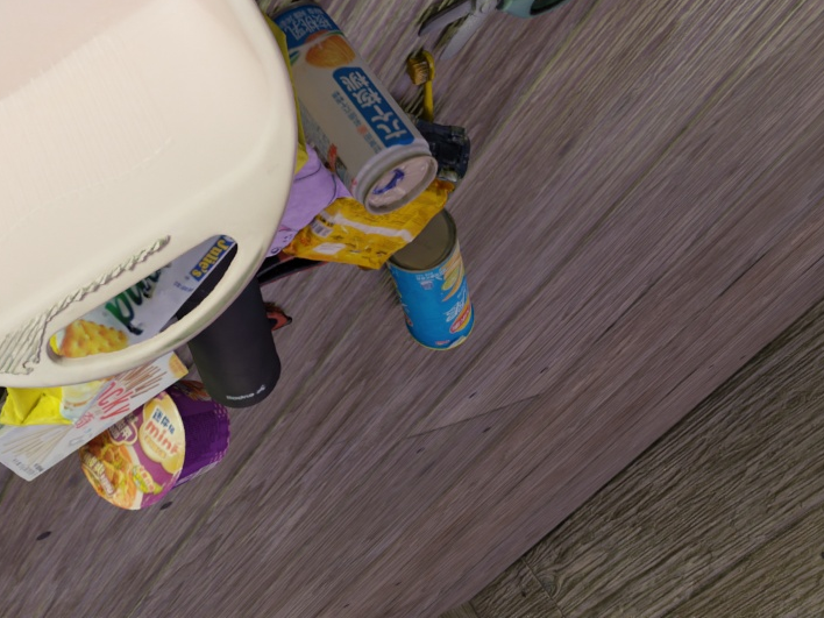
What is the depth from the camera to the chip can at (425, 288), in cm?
100.6
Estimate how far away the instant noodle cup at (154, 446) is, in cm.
92.7
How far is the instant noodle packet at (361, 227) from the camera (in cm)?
85.4
